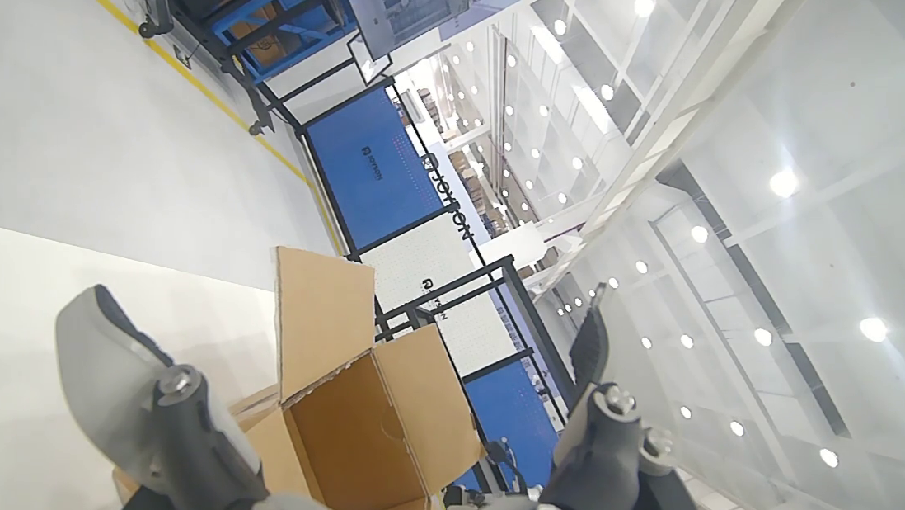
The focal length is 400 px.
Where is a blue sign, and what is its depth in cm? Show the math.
Pixel: (369, 162)
Endpoints: (328, 186), (412, 147)
Size in pixels = √((412 − 328)² + (186 − 147)²) = 93 px
True size ≈ 85.8 cm
Distance = focal length × true size / size in pixels = 400 × 85.8 / 93 = 369.0 cm
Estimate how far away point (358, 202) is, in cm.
362.8
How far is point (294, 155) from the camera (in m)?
3.504
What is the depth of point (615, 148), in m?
5.137
